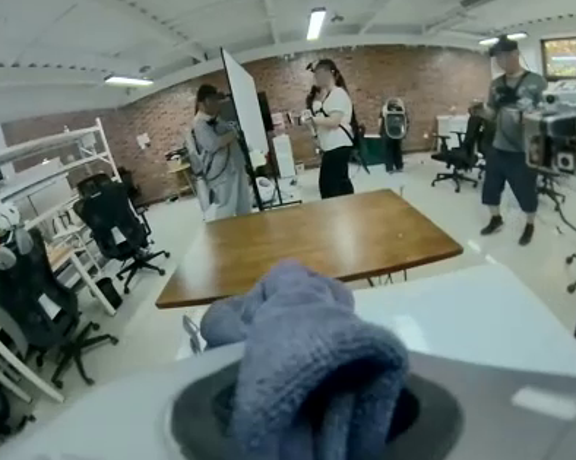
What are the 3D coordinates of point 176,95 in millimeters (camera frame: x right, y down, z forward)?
(-2323, -2757, 3858)

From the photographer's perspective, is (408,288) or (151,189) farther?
(151,189)

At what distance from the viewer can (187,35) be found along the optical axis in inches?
102.65

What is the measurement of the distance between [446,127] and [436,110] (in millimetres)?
432

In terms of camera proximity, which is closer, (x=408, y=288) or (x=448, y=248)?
(x=408, y=288)

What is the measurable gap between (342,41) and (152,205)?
5.264 meters

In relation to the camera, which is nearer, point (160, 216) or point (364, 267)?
point (364, 267)

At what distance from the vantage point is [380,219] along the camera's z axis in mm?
825

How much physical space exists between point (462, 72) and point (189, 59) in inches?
223.80

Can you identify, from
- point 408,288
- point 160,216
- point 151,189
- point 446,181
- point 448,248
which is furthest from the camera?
point 151,189

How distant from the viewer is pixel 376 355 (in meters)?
0.057

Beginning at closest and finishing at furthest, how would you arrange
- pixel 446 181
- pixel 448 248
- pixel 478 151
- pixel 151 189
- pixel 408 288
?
pixel 408 288, pixel 448 248, pixel 478 151, pixel 446 181, pixel 151 189

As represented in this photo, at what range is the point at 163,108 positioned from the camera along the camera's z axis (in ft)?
13.001

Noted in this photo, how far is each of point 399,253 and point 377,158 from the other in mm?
3703

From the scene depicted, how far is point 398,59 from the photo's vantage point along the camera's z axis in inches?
132.83

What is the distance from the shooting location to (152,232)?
10.327 feet

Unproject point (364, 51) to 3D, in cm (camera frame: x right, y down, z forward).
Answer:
(144.6, -345.9, 339.8)

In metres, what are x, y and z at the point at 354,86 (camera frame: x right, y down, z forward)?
(1.264, -2.785, 3.695)

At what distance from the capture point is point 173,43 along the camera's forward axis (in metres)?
2.437

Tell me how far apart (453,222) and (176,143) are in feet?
16.343

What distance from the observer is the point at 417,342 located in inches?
14.30

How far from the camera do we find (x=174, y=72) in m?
3.677

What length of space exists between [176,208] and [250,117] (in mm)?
2944
